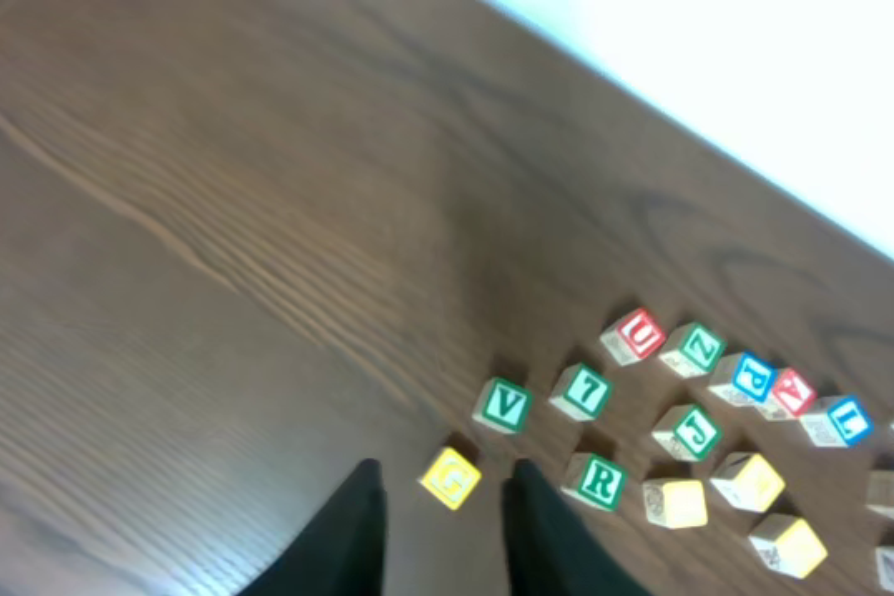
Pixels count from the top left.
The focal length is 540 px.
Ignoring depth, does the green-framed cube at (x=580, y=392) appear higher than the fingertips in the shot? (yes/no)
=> yes
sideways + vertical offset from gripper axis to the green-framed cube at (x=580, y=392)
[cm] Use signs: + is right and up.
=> [+10.1, -15.7]
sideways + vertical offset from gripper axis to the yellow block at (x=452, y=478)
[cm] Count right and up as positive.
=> [+0.9, -19.2]
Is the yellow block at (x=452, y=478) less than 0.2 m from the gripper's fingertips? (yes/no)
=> no
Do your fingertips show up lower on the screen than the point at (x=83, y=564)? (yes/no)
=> no
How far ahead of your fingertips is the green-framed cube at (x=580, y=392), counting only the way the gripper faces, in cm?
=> 24.6
